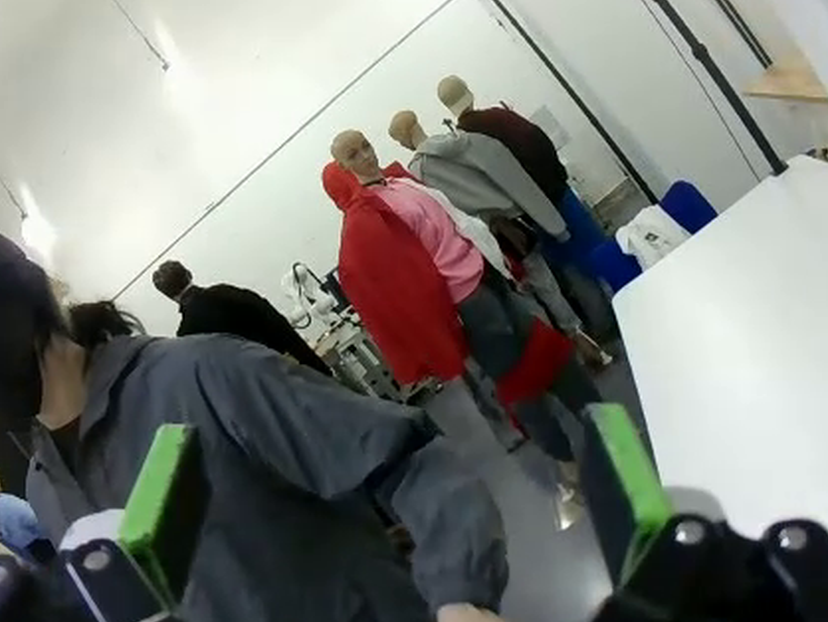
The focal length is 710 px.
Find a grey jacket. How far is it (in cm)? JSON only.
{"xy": [462, 165], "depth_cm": 339.6}
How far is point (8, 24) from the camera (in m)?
5.387
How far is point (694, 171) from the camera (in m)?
3.341
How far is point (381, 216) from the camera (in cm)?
251.4
